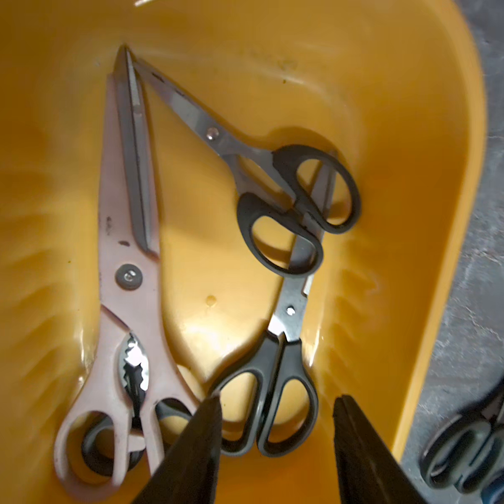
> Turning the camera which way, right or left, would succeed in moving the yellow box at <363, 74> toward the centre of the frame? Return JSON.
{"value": "right"}
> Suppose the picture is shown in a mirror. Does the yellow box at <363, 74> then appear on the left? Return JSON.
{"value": "yes"}
